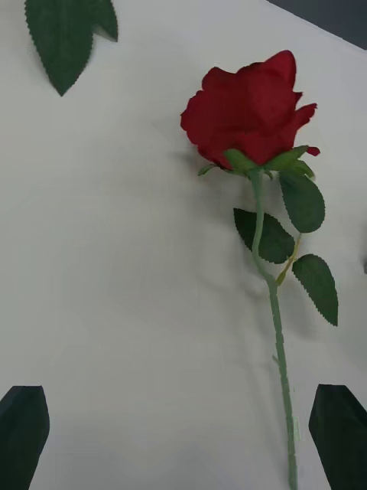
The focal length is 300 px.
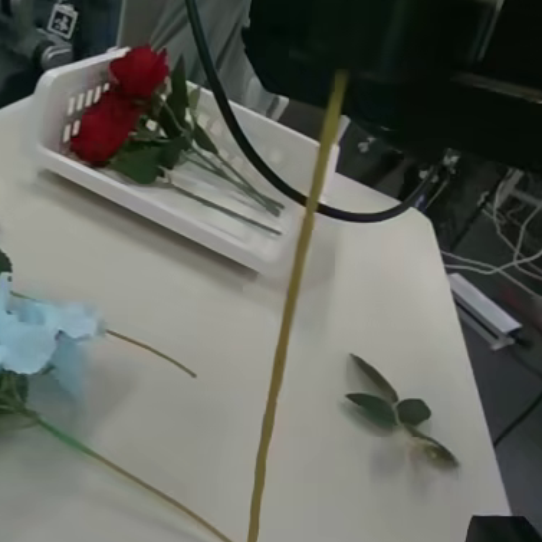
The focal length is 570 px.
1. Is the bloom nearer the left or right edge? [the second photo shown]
left
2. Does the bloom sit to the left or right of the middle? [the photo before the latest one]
right
